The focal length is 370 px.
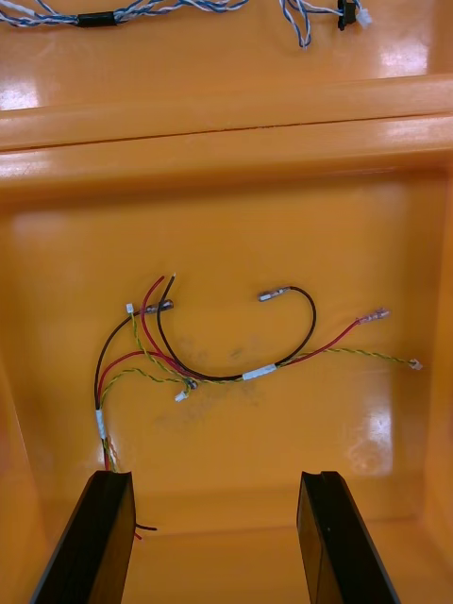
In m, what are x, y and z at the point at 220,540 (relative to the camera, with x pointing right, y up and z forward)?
(0.002, -0.190, 0.293)

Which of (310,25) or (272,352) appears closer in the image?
(310,25)

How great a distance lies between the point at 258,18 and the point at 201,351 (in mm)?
198

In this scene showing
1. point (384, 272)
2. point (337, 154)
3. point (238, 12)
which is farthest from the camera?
point (384, 272)

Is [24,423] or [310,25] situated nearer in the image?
[310,25]

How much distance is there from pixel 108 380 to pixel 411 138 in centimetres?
22.6

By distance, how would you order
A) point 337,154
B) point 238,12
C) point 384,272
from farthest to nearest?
point 384,272 > point 238,12 > point 337,154

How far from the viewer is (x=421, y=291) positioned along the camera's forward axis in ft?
0.800

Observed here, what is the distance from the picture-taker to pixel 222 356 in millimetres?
254

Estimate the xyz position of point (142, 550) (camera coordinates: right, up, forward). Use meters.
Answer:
(-0.059, -0.196, 0.291)

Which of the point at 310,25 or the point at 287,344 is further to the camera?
the point at 287,344

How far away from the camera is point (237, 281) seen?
0.240 m

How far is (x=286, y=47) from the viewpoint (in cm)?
20.4

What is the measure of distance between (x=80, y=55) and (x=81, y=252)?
0.110 m

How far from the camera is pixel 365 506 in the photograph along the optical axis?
29.4cm

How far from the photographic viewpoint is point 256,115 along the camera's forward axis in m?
0.157

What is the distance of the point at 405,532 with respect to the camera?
0.941 feet

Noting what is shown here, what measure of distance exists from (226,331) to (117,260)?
0.084 metres

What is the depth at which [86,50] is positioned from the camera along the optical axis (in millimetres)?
203

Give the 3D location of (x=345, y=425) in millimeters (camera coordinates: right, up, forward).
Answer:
(93, -91, 272)

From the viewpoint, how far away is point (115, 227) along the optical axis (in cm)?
23.0

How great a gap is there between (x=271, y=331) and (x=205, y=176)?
0.117m

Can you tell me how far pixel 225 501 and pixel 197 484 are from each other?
0.088 feet
